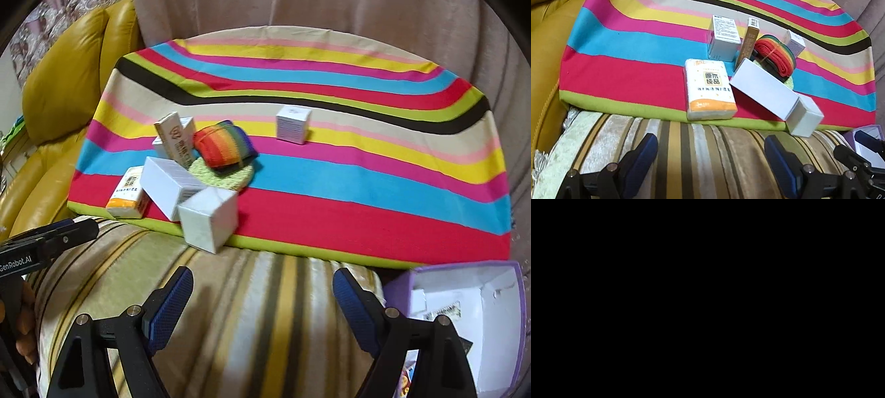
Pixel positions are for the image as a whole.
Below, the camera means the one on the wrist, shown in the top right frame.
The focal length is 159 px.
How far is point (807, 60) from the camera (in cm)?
33.4
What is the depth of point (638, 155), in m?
0.084
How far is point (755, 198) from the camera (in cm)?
9.6
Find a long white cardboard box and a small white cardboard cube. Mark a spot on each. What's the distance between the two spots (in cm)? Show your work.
Long white cardboard box: at (763, 92), depth ≈ 17.5 cm
Small white cardboard cube: at (804, 118), depth ≈ 16.5 cm
Offset across the image ≈ 6.1 cm
Depth offset = 17.5 - 16.5 = 1.0 cm
Distance = √(offset across the image² + depth offset²) = √(6.1² + 1.0²) = 6.2 cm
